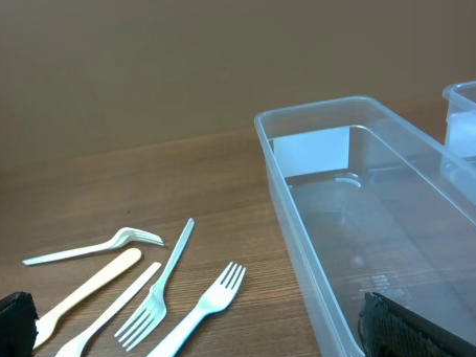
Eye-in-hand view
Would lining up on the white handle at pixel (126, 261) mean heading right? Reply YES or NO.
NO
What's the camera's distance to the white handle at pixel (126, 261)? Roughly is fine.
0.37 m
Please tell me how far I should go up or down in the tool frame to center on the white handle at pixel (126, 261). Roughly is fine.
0.16 m down
